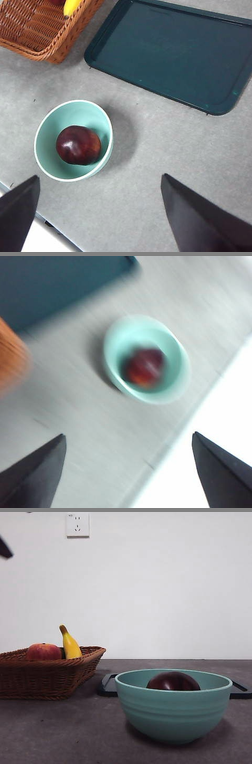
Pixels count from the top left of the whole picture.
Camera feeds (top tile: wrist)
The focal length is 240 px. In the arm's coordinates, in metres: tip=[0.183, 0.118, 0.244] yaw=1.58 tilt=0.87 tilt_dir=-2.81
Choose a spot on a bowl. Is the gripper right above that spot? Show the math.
Bowl: pixel (46, 142)
Going straight down, the gripper lands at: (159, 216)
Error right in the image ≈ -0.150 m
Error up in the image ≈ 0.104 m
Image right, in the arm's axes = (cos(yaw), sin(yaw)) = (cos(1.58), sin(1.58)) = (-0.009, 1.000)
Image up, in the arm's axes = (-sin(yaw), cos(yaw)) = (-1.000, -0.009)
Move = error right * image right + error up * image up = -0.150 * (-0.009, 1.000) + 0.104 * (-1.000, -0.009) = (-0.103, -0.151) m
Goal = tip + move = (0.183, 0.118) + (-0.103, -0.151) = (0.080, -0.033) m
Distance to move = sqrt((-0.103)^2 + (-0.151)^2) = 0.183 m
Lined up (within 0.02 m)? 0.183 >= 0.02, so no
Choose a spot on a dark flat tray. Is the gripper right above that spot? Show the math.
Dark flat tray: pixel (174, 53)
Going straight down, the gripper lands at: (159, 216)
Error right in the image ≈ 0.051 m
Error up in the image ≈ 0.247 m
Image right, in the arm's axes = (cos(yaw), sin(yaw)) = (cos(1.58), sin(1.58)) = (-0.009, 1.000)
Image up, in the arm's axes = (-sin(yaw), cos(yaw)) = (-1.000, -0.009)
Move = error right * image right + error up * image up = 0.051 * (-0.009, 1.000) + 0.247 * (-1.000, -0.009) = (-0.247, 0.049) m
Goal = tip + move = (0.183, 0.118) + (-0.247, 0.049) = (-0.064, 0.167) m
Distance to move = sqrt((-0.247)^2 + 0.049^2) = 0.252 m
Lined up (within 0.02 m)? 0.252 >= 0.02, so no
